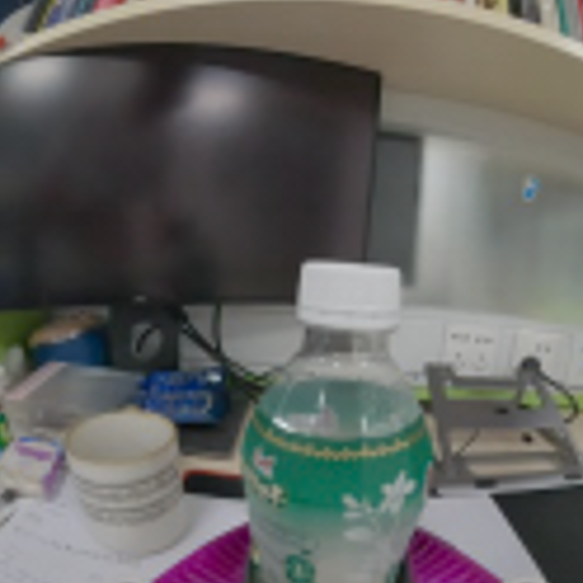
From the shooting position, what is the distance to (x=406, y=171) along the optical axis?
1.931 ft

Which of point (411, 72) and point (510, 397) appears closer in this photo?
point (411, 72)

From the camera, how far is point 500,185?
22.57 inches

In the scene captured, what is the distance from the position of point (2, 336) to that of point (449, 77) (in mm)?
714

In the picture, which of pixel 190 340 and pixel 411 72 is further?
pixel 190 340

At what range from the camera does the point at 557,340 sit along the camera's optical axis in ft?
1.801

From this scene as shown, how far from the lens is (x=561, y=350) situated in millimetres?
550

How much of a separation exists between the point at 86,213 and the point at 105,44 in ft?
0.718

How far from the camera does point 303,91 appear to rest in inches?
18.48

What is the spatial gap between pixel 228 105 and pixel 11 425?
1.456 feet

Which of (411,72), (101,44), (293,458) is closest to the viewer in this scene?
(293,458)

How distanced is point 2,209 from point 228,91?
303 mm

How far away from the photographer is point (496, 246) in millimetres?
585

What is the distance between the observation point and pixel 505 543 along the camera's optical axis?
0.260 metres

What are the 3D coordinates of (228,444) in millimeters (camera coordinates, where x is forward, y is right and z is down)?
(429, -72, 166)

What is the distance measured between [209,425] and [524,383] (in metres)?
0.430

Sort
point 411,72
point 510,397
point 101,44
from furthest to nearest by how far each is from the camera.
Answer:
point 510,397 > point 411,72 > point 101,44

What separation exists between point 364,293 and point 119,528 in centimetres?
24.9

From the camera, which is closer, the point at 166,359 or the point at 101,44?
the point at 101,44

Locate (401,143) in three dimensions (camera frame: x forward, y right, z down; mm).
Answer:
(584, 161, -231)

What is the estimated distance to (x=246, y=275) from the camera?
1.617ft

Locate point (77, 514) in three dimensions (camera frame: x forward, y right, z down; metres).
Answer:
(0.277, -0.188, 0.179)

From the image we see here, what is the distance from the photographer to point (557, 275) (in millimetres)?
577
